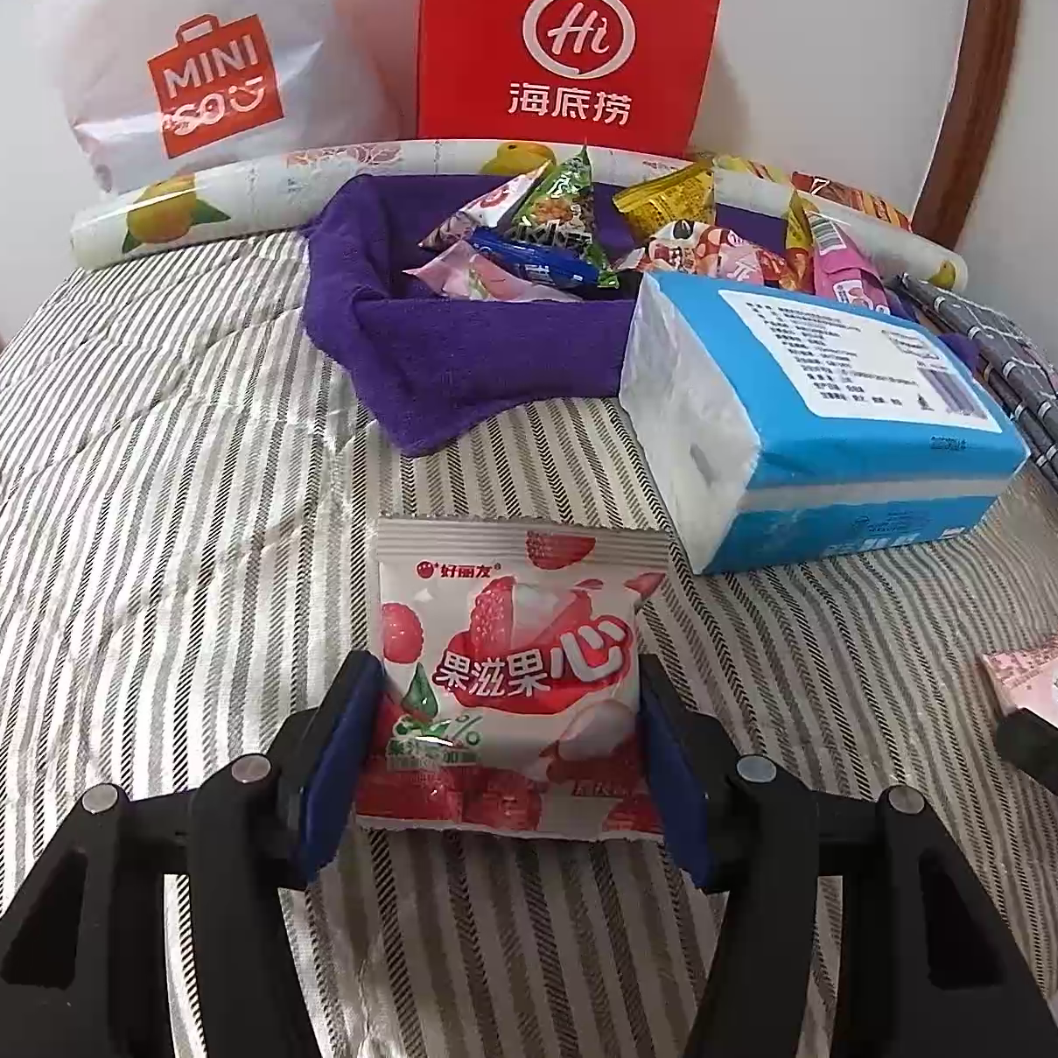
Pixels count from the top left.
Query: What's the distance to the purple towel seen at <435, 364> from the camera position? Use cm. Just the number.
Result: 17.1
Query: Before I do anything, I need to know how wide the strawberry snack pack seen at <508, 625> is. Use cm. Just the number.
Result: 5.2
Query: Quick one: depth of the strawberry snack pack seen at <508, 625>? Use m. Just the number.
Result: 0.108
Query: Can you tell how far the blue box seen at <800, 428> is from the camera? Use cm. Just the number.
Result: 11.5
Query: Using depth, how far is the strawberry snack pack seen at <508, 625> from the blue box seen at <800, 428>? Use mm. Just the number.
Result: 84
